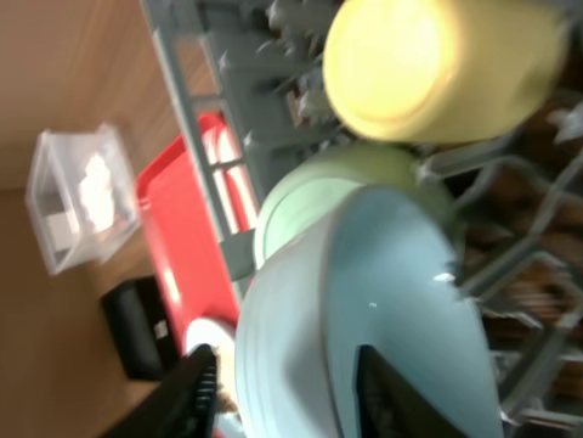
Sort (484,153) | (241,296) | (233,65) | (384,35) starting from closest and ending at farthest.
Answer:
(384,35) < (484,153) < (241,296) < (233,65)

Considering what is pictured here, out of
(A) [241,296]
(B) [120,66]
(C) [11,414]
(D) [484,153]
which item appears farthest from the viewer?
(C) [11,414]

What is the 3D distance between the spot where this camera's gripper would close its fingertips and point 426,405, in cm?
3.9

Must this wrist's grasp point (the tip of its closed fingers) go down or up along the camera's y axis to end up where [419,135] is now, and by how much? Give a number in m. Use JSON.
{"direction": "up", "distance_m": 0.067}

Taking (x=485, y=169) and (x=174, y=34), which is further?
(x=174, y=34)

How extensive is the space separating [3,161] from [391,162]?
1.133m

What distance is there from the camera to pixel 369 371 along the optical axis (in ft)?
0.257

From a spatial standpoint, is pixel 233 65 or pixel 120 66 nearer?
pixel 233 65

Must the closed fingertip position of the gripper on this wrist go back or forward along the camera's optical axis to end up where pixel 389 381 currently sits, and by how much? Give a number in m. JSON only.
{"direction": "back", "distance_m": 0.023}

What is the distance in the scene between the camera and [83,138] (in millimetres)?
628

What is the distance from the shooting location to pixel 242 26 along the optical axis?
1.074 ft

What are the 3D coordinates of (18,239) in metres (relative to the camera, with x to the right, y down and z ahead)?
(-0.688, 0.050, 0.974)

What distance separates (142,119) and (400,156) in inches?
18.27

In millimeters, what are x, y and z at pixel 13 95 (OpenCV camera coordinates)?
(-556, -247, 771)

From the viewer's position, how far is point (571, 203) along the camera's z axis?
20.0 centimetres

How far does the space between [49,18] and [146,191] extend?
315 mm

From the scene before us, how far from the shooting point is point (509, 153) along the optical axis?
0.211 m

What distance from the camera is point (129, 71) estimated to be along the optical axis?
562 mm

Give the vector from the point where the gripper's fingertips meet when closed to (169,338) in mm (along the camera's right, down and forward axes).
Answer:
(-200, 162, 550)

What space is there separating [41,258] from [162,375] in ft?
1.857

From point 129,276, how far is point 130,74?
1.290 ft

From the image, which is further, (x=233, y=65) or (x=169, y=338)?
(x=169, y=338)

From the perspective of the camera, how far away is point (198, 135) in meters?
0.281

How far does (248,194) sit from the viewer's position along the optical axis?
0.411m

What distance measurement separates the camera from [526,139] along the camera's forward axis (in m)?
0.207

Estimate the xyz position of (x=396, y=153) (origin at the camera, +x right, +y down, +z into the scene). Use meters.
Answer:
(0.055, -0.034, 0.208)

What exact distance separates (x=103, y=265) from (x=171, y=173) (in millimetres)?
486
